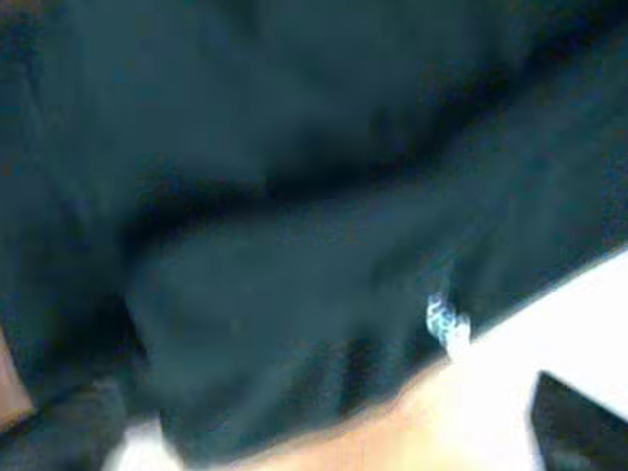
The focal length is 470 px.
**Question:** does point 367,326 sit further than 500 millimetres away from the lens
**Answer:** no

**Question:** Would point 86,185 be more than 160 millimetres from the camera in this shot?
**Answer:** yes

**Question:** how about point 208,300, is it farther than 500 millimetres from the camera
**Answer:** no

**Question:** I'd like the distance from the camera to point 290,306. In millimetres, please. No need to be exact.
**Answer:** 231

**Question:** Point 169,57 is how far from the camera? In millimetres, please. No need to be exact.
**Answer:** 208

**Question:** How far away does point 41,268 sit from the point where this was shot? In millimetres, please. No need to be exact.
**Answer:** 214

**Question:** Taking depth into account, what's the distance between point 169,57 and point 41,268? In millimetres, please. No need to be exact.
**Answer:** 111

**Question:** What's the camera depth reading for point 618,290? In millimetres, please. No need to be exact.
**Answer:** 268

